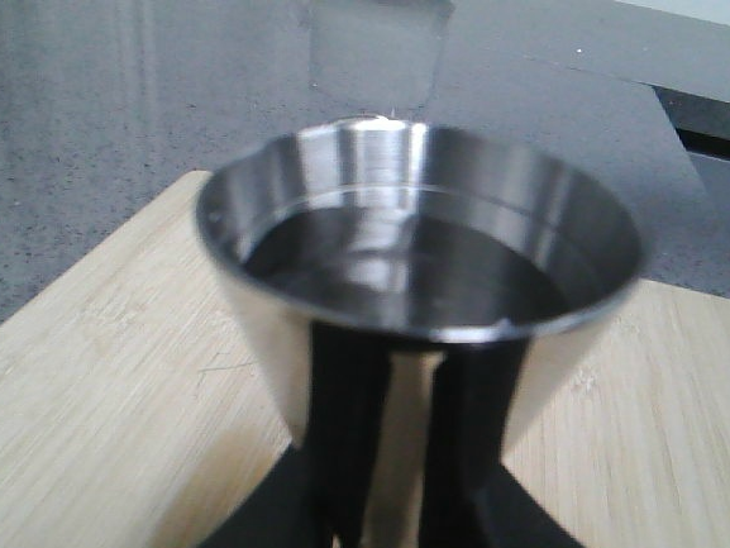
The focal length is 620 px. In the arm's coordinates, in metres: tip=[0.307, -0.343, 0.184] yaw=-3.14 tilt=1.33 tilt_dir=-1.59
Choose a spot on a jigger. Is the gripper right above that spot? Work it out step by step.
Jigger: at (420, 275)
Spot straight below the gripper: (387, 455)
Offset right in the image ≈ -0.001 m
Offset up in the image ≈ -0.006 m (as if seen from straight overhead; perspective puts the point's pixel above the landing spot)
Image right, in the arm's axes = (cos(yaw), sin(yaw)) = (cos(-3.14), sin(-3.14)) = (-1.000, -0.002)
Image up, in the arm's axes = (-sin(yaw), cos(yaw)) = (0.002, -1.000)
Move = offset right * image right + offset up * image up = -0.001 * (-1.000, -0.002) + (-0.006) * (0.002, -1.000) = (0.001, 0.006) m
New position = tip + move = (0.307, -0.343) + (0.001, 0.006) = (0.308, -0.337) m
Length of the move = sqrt(0.001^2 + 0.006^2) = 0.006 m
Lined up (within 0.02 m)? 0.006 < 0.02, so yes
